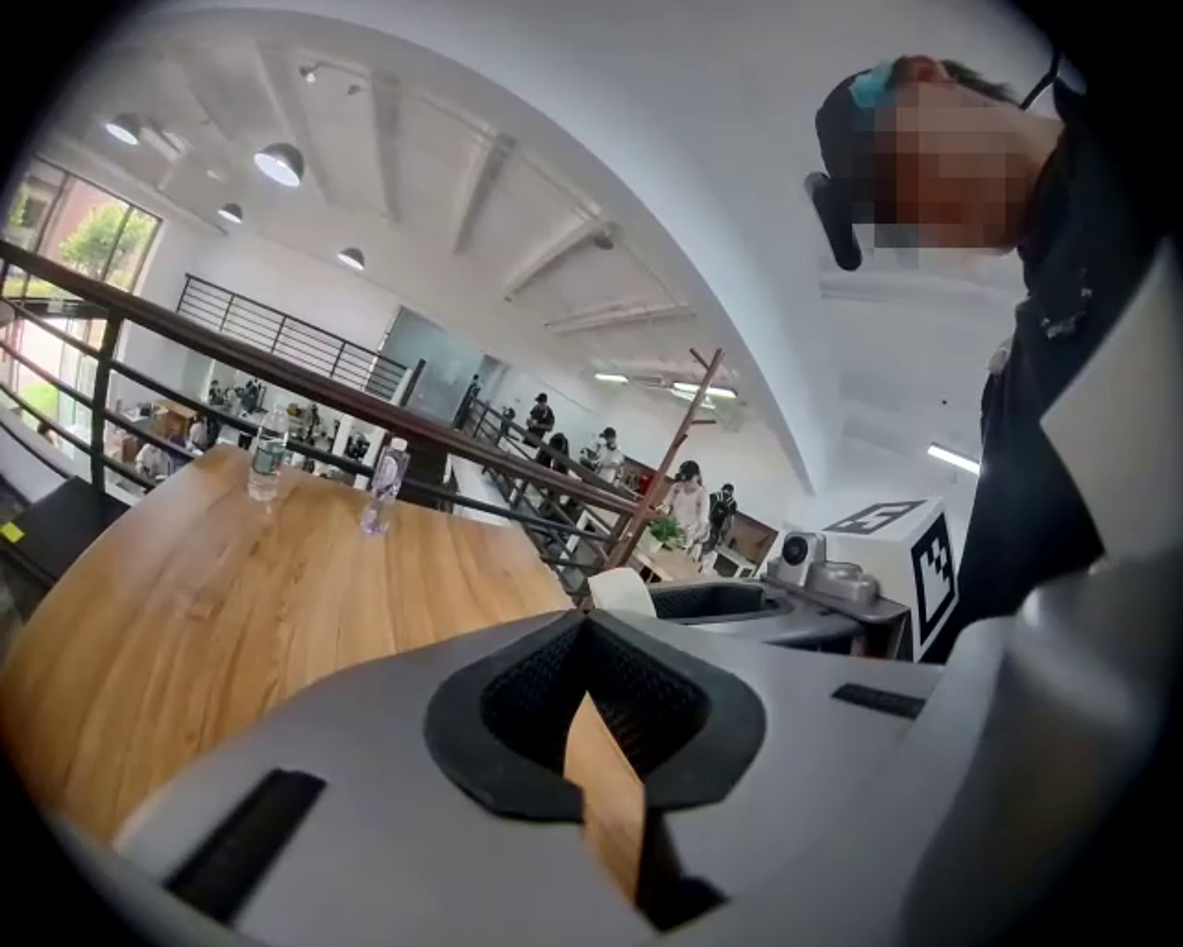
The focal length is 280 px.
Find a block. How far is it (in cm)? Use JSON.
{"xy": [623, 592], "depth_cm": 11.3}
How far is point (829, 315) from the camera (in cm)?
187.1
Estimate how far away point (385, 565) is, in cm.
47.3
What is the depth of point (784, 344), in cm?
162.0
